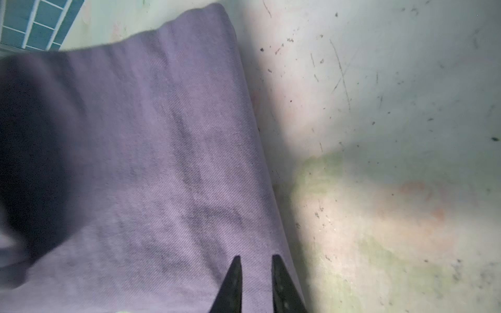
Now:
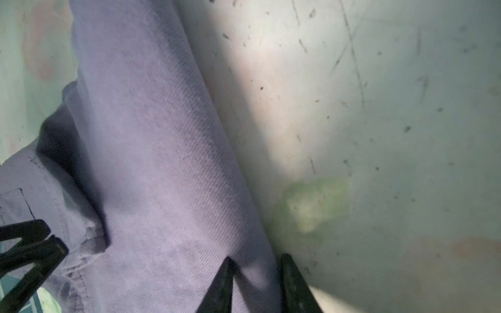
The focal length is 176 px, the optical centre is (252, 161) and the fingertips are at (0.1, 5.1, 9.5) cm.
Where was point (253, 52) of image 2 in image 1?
[286, 80]
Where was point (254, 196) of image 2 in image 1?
[283, 168]
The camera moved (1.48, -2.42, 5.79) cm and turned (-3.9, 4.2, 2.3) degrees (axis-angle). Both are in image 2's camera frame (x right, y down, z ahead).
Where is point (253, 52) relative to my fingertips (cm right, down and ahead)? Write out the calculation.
In image 1: (286, 80)
Lens distortion: small
Without the rotation = (286, 80) rotated by (3.9, -4.2, -2.3) degrees = (270, 65)
Disparity in x = 270 − 253 = 17 px
Pixels from centre = 270 − 252 = 18 px
Depth = (focal length × move right − pixels from centre × move ahead) ÷ disparity = (176 × 1.48 − 18 × 5.79) ÷ 17 = (260.48 − 104.22) ÷ 17 = 156.26 ÷ 17 = 9.2 cm
Right of the camera ≈ 0.1 cm
Down from the camera ≈ -5.3 cm
From the fingertips = (right, down, depth) − fingertips = (0.1, -5.3, 9.2) − (0.1, 5.1, 9.5) = (0.0, -10.4, -0.3) cm
Would the fingertips close on that exact spot? no
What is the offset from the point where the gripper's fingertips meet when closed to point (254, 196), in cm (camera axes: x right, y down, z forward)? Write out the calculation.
In image 1: (283, 168)
Lens distortion: small
Without the rotation = (283, 168) rotated by (3.9, -4.2, -2.3) degrees = (270, 155)
Disparity in y = 155 − 196 = -41 px
Pixels from centre = 155 − 161 = -6 px
Depth = (focal length × move down − pixels from centre × move ahead) ÷ disparity = (176 × (-2.42) − (-6) × 5.79) ÷ (-41) = (-425.92 − (-34.74)) ÷ (-41) = -391.18 ÷ (-41) = 9.5 cm
Right of the camera = (x − centre x) × depth ÷ focal length = (254 − 252) × 9.5 ÷ 176 = 0.1 cm
Down from the camera = (y − centre y) × depth ÷ focal length = (196 − 161) × 9.5 ÷ 176 = 1.9 cm
From the fingertips = (right, down, depth) − fingertips = (0.1, 1.9, 9.5) − (0.1, 5.1, 9.5) = (0.0, -3.2, 0.0) cm
Would the fingertips close on that exact spot? no
